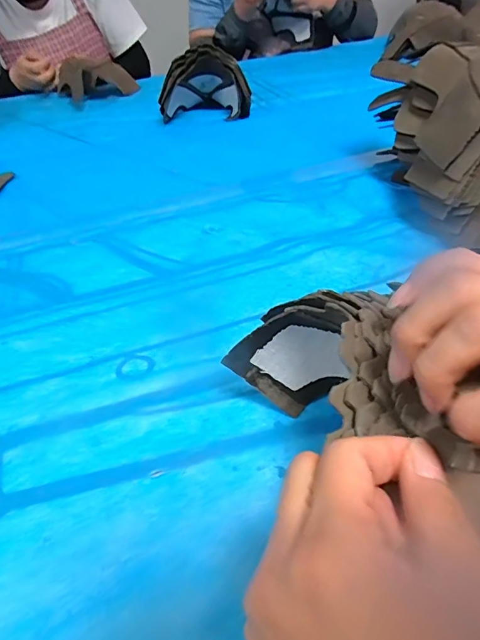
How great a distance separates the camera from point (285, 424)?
0.940ft

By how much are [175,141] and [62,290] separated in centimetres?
37.3

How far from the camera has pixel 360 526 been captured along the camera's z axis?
0.13 meters

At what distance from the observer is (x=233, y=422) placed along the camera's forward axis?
0.951 feet

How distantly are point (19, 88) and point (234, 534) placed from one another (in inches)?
40.79

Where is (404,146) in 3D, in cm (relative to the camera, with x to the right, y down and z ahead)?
(18.4, -19.3, 47.2)

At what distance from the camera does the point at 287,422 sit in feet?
0.94

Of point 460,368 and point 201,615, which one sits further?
point 201,615

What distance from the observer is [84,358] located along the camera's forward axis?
1.134ft

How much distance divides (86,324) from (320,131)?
18.57 inches

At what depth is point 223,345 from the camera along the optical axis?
345 millimetres

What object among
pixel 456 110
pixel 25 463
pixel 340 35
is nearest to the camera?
pixel 25 463

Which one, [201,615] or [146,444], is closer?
[201,615]

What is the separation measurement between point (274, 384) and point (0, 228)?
0.40 m

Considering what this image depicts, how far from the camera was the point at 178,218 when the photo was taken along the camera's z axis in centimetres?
49.6

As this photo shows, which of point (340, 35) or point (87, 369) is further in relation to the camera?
point (340, 35)

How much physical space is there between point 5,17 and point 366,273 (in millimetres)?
1042

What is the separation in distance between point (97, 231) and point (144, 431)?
0.935ft

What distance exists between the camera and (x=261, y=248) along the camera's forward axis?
0.44m

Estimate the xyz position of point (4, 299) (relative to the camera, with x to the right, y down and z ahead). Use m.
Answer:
(-0.227, -0.020, 0.407)

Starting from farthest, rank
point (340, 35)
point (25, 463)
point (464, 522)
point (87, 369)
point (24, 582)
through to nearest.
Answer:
point (340, 35) > point (87, 369) > point (25, 463) > point (24, 582) > point (464, 522)

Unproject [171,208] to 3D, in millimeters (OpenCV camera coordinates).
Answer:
(-82, -135, 511)

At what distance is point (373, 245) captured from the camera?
16.86 inches
